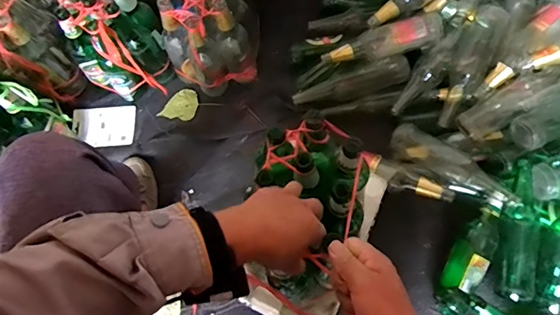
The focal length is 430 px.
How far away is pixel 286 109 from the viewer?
1.026 metres

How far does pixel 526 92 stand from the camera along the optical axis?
0.876 m

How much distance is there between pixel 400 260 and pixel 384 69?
16.49 inches

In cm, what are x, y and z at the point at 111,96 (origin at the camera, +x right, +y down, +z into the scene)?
(-41.6, -15.1, 106.6)

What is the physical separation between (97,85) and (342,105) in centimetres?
58.4

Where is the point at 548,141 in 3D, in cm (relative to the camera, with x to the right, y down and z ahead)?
(51.1, -3.2, 82.8)

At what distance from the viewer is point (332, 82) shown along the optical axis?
0.951m

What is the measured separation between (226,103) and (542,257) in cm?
73.3

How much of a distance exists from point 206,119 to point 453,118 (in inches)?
22.03

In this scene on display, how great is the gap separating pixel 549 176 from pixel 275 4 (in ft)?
2.436

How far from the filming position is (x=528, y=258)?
81.2 centimetres

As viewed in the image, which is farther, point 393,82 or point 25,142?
point 393,82

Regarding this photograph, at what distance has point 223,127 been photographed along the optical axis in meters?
1.040

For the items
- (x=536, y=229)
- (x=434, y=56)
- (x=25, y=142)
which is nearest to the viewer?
(x=25, y=142)

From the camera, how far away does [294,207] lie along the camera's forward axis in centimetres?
51.5

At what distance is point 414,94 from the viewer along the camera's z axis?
935 millimetres

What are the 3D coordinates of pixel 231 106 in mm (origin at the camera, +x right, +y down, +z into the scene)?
(-118, -125, 1051)

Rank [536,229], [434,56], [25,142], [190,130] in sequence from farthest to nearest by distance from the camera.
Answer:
[190,130], [434,56], [536,229], [25,142]

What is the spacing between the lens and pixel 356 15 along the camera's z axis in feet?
3.330

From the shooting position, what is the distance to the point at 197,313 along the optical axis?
0.895 m

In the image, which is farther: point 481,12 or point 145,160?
point 145,160

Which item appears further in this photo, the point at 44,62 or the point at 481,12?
the point at 44,62

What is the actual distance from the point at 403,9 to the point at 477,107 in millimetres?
263
